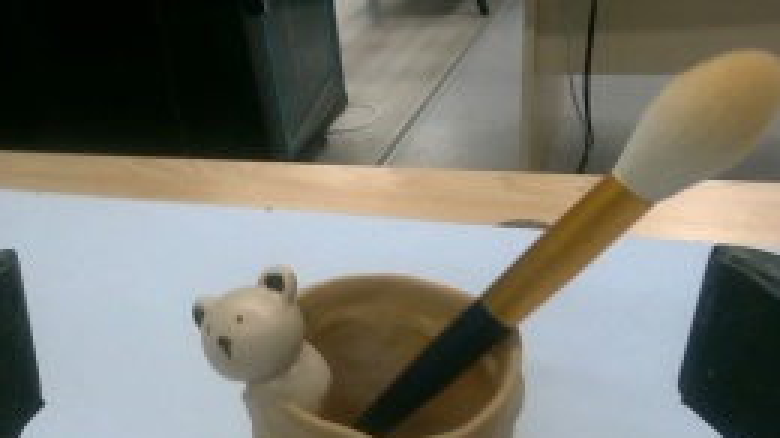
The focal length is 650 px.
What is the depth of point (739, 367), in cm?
7.7
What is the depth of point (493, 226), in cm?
35.9
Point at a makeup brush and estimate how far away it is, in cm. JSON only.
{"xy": [706, 118], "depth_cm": 13.7}
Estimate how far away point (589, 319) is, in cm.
28.6
